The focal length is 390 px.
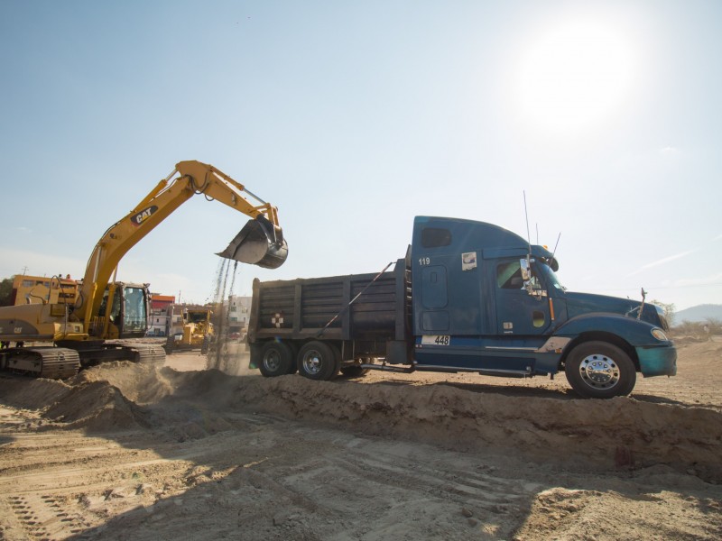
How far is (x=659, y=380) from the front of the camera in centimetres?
1051

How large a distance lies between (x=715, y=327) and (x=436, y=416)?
46234 mm

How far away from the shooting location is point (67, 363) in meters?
10.4

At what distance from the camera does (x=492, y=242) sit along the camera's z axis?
24.1 feet

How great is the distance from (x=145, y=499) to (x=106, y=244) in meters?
9.67

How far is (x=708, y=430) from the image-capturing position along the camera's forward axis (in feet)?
15.0

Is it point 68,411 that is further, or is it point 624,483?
point 68,411

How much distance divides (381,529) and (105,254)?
11360 mm

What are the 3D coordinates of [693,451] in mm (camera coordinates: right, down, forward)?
(3897, 2120, 4602)

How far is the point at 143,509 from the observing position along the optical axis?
359cm

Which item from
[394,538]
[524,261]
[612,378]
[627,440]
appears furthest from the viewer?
[524,261]

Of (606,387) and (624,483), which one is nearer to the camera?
(624,483)

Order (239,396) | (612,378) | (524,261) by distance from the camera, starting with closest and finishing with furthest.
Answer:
(612,378)
(524,261)
(239,396)

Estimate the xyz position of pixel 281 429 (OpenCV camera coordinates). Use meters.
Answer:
(-1.37, 2.73, 6.72)

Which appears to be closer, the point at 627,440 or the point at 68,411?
the point at 627,440

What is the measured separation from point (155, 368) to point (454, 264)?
8937 millimetres

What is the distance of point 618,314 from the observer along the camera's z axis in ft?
20.7

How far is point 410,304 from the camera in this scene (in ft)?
26.2

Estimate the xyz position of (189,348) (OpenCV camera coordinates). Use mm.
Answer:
(-10397, 4721, 23750)

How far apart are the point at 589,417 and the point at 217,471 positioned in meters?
4.69

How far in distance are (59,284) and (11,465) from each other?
27.7ft

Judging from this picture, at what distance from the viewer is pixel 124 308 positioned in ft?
39.7

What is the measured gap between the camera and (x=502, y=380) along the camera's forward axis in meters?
9.09
